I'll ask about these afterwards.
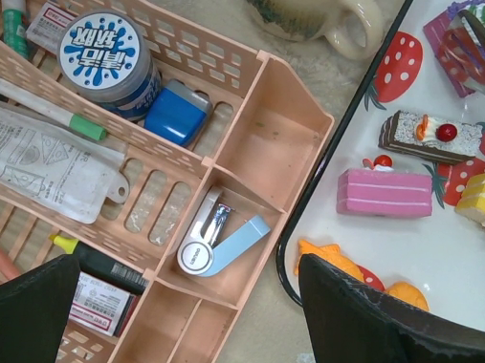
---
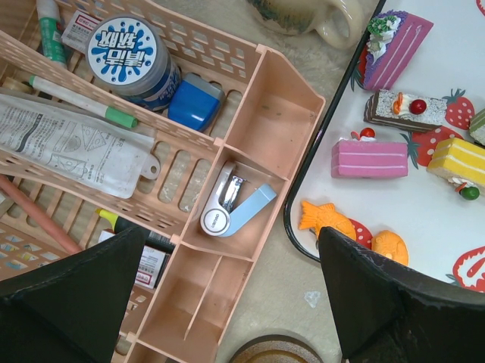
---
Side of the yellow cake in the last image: right.
